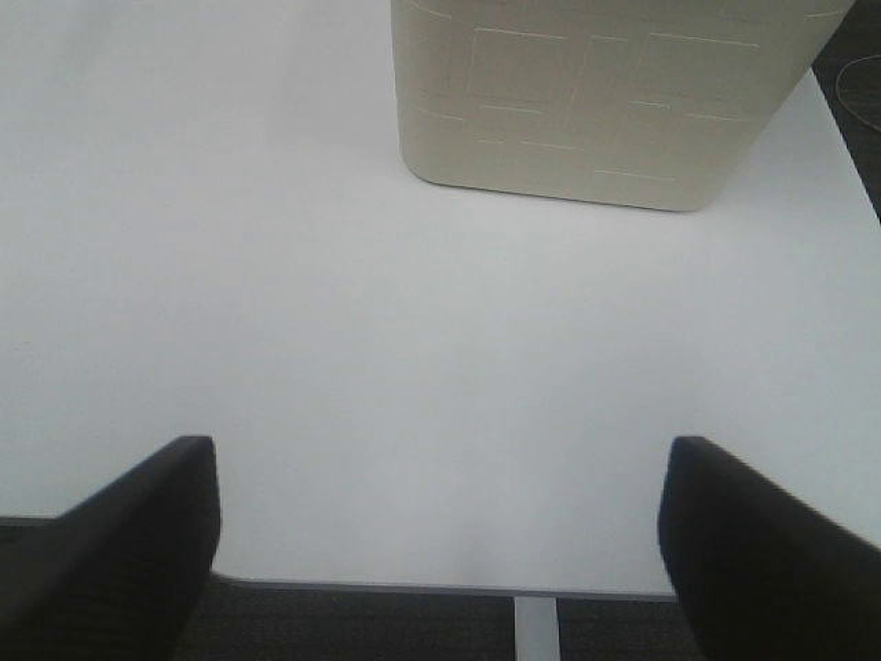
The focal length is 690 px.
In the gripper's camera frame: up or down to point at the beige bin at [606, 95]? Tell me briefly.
Up, in the camera frame.
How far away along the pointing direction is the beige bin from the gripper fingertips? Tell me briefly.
The beige bin: 29.4 cm.
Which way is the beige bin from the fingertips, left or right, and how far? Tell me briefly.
9.7 cm to the right.
